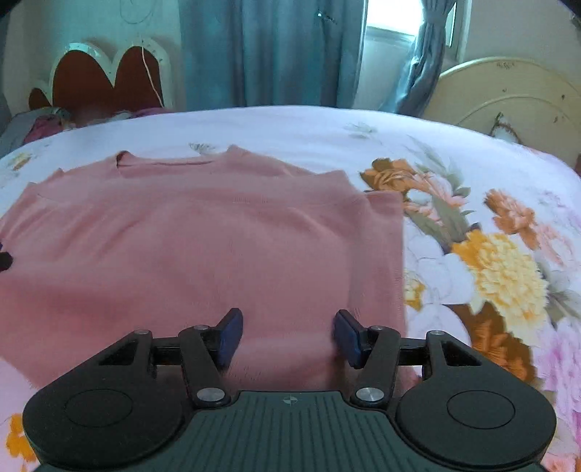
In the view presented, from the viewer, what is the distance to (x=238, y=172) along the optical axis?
28.1 cm

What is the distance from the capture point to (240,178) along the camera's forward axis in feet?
0.880

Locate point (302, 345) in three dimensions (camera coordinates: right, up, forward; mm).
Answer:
(7, -49, 136)

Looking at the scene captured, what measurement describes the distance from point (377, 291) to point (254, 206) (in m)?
0.129

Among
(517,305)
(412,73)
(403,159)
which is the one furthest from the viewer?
(412,73)

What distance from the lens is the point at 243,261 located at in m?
0.170

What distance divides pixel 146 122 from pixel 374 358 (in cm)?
55.4

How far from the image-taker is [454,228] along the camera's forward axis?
243 millimetres

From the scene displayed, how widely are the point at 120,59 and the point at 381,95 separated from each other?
146.7 cm

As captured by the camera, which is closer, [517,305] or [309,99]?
[517,305]

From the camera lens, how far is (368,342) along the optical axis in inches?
3.68

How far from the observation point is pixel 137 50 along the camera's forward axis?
0.992m

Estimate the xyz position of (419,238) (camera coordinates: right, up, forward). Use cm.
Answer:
(12.1, 1.3, 23.1)

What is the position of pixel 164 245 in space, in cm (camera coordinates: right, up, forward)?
(-9.2, 0.5, 18.3)

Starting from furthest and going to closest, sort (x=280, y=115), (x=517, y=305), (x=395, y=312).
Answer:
(x=280, y=115)
(x=517, y=305)
(x=395, y=312)

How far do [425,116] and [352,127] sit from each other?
3.437 ft

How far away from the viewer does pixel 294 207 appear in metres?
0.231

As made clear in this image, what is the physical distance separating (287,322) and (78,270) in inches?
7.08

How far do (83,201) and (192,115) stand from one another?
0.949 feet

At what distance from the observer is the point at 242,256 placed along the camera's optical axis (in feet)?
0.568

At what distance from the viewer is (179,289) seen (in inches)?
6.11

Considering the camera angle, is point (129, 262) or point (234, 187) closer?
point (129, 262)
